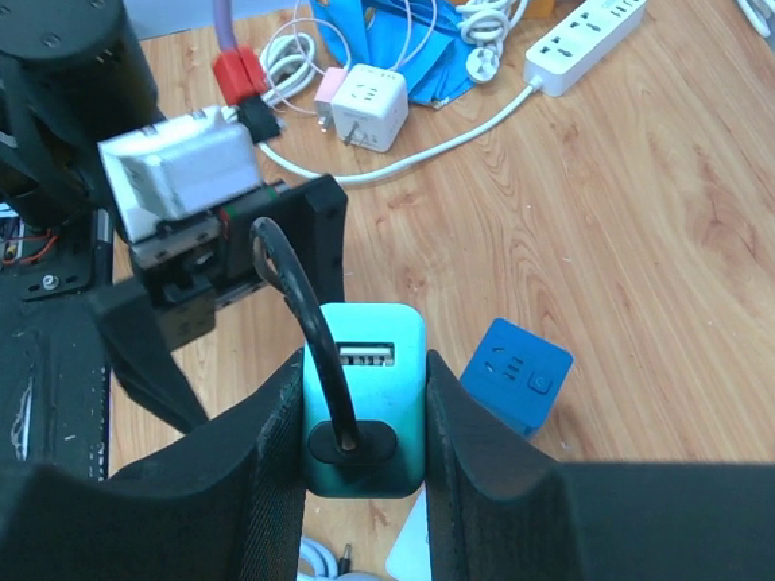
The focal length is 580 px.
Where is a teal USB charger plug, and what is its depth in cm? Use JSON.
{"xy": [375, 329], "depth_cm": 12.0}
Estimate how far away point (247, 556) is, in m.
0.076
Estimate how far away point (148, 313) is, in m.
0.244
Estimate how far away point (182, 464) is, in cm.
7.7
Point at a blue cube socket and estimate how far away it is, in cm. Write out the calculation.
Position in the image: (518, 367)
Endpoints: (472, 357), (554, 398)
Span in pixels = √((554 - 472)² + (398 - 357)²) = 92 px
Actual span ≈ 5.8 cm
Depth = focal length × actual span / span in pixels = 580 × 5.8 / 92 = 36.6 cm
